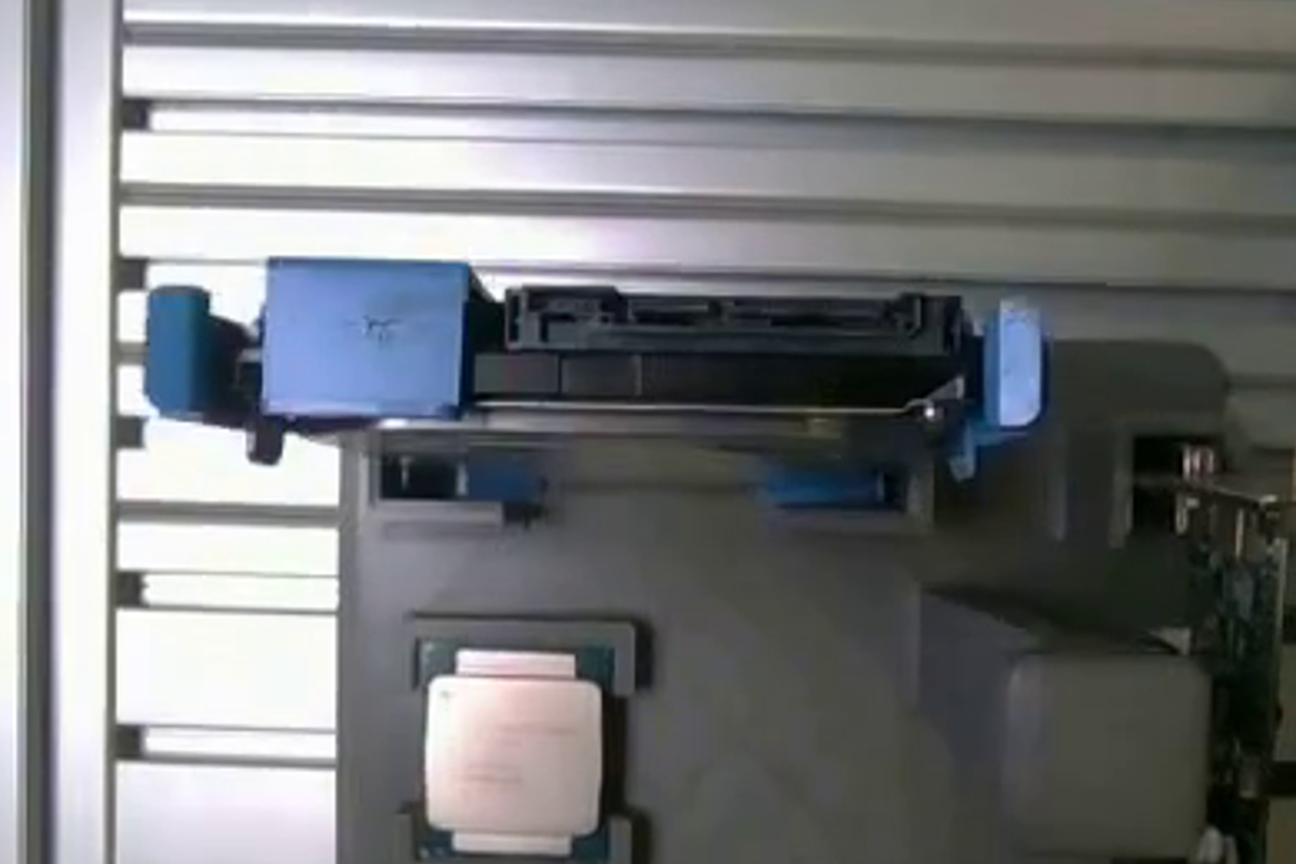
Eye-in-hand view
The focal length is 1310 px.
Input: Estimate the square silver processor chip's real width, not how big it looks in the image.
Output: approx. 1.7 inches
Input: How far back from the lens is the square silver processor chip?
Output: approx. 12.3 inches
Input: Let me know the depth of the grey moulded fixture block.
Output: approx. 12.8 inches
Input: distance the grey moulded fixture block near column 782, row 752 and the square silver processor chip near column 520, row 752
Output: approx. 2.5 inches
